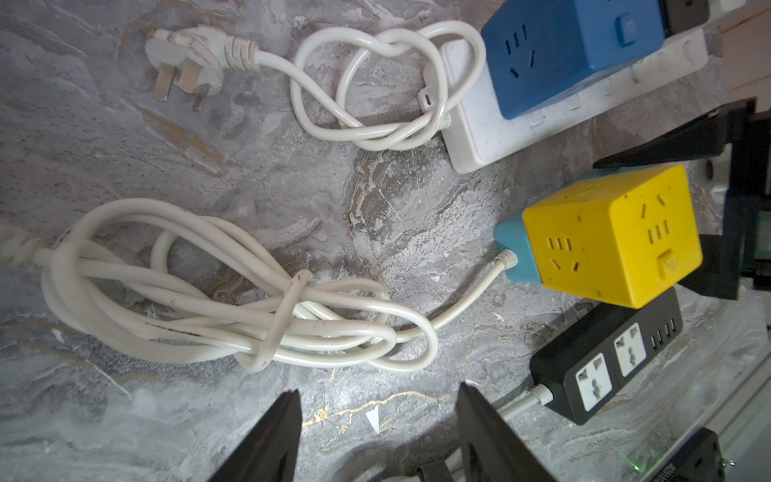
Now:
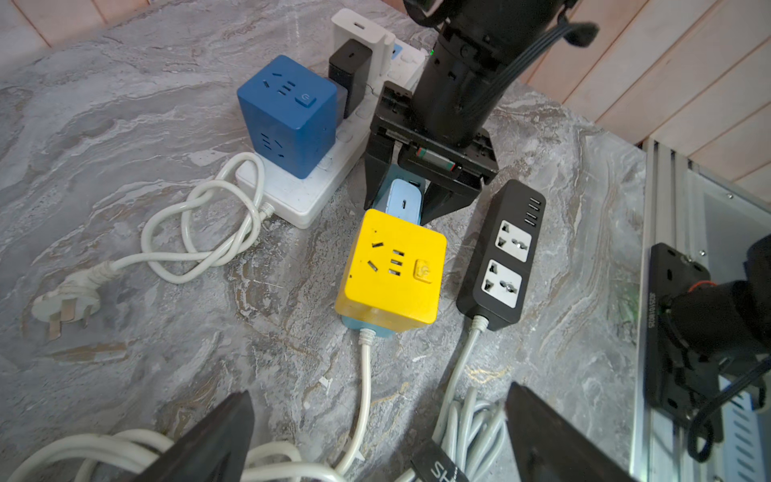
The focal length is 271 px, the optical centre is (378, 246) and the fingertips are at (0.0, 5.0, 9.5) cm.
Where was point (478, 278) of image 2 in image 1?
[579, 362]
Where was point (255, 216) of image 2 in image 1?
[437, 120]
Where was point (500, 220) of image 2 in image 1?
[634, 321]
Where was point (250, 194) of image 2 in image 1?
[448, 90]
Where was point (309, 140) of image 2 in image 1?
[564, 82]
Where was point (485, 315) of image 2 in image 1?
[554, 393]
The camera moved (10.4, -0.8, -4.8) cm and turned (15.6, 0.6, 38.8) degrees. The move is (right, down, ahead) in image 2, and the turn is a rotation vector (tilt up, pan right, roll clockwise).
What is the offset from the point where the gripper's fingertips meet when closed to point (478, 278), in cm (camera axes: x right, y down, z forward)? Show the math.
Match in image 1: (579, 362)
Lens distortion: small
Without the rotation = (579, 362) rotated by (-15.6, -0.6, -38.8) degrees = (646, 279)
Parallax in x = 646 − 478 = 168 px
Pixels from centre = 646 − 378 = 268 px
Depth = (focal length × move right − pixels from centre × move ahead) ÷ parallax = (271 × 10.4 − 268 × (-4.8)) ÷ 168 = (2818.4 − (-1286.4)) ÷ 168 = 4104.8 ÷ 168 = 24.4 cm
Right of the camera = (x − centre x) × depth ÷ focal length = (478 − 378) × 24.4 ÷ 271 = 9.0 cm
Down from the camera = (y − centre y) × depth ÷ focal length = (278 − 246) × 24.4 ÷ 271 = 2.9 cm
From the fingertips = (right, down, depth) − fingertips = (9.0, 2.9, 24.4) − (0.0, 5.0, 9.5) = (9.0, -2.1, 14.9) cm
Is that point where the fingertips would close? no
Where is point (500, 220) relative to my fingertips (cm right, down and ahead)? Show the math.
Match in image 1: (634, 321)
Lens distortion: small
Without the rotation = (634, 321) rotated by (-15.6, -0.6, -38.8) degrees = (649, 212)
Parallax in x = 649 − 500 = 149 px
Pixels from centre = 649 − 378 = 271 px
Depth = (focal length × move right − pixels from centre × move ahead) ÷ parallax = (271 × 10.4 − 271 × (-4.8)) ÷ 149 = (2818.4 − (-1300.8)) ÷ 149 = 4119.2 ÷ 149 = 27.6 cm
Right of the camera ≈ 12.5 cm
Down from the camera ≈ -2.4 cm
From the fingertips = (right, down, depth) − fingertips = (12.5, -2.4, 27.6) − (0.0, 5.0, 9.5) = (12.5, -7.4, 18.1) cm
Is that point where the fingertips would close? no
